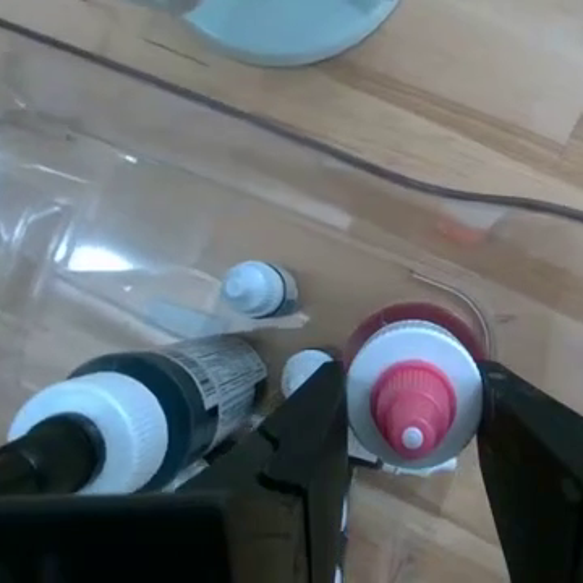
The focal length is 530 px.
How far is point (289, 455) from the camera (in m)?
0.07
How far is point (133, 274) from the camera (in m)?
0.20
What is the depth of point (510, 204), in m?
0.20
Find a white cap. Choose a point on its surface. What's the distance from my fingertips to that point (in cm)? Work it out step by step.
Where the fingertips would meet: at (417, 383), depth ≈ 10.9 cm
White cap: at (253, 290), depth ≈ 17.1 cm
Ahead = object depth − fingertip depth = 17.1 − 10.9 = 6.2 cm
Right of the fingertips ≈ -4.7 cm
Down from the fingertips ≈ -2.0 cm
Total distance = √(ahead² + right² + down²) = √(6.2² + (-4.7)² + (-2.0)²) = 8.0 cm
